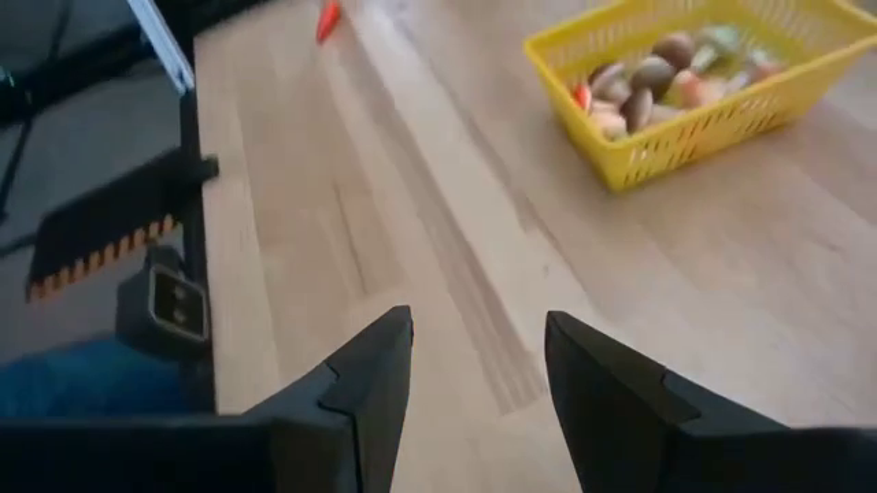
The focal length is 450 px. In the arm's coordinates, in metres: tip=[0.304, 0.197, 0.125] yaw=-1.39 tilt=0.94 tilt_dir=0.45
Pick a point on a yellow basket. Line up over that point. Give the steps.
Yellow basket: at (817, 33)
Spot straight below the gripper: (555, 421)
Gap right in the image ≈ 0.171 m
Gap up in the image ≈ 0.191 m
Image right, in the arm's axes = (cos(yaw), sin(yaw)) = (cos(-1.39), sin(-1.39)) = (0.180, -0.984)
Image up, in the arm's axes = (-sin(yaw), cos(yaw)) = (0.984, 0.180)
Move = gap right · image right + gap up · image up = 0.171 · (0.180, -0.984) + 0.191 · (0.984, 0.180) = (0.219, -0.134) m
Target = tip + move = (0.304, 0.197) + (0.219, -0.134) = (0.523, 0.063) m
Length of the move = √(0.219² + (-0.134)²) = 0.257 m
Lined up to begin with (within 0.02 m)? 0.257 ≥ 0.02, so no
